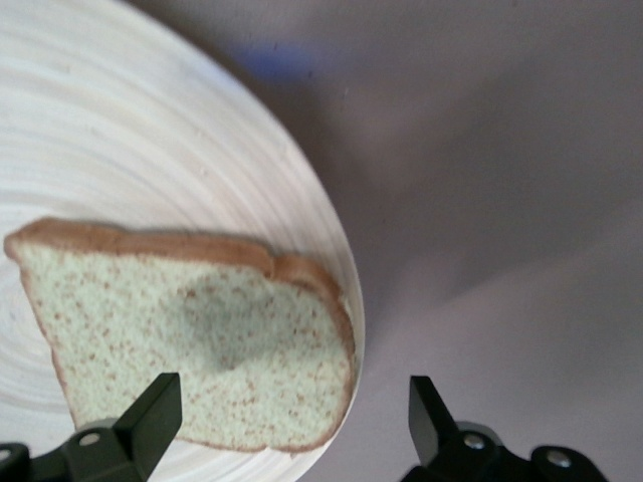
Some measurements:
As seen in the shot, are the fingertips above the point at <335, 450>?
Yes.
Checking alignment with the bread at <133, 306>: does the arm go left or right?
Left.
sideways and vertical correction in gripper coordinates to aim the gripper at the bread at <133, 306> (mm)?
It's 72 millimetres to the left and 31 millimetres up.
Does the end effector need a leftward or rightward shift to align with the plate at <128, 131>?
Should be left.
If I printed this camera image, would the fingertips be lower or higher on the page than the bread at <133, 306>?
In the camera image, the fingertips appear lower than the bread at <133, 306>.
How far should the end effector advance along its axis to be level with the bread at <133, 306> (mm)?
Roughly 9 millimetres.
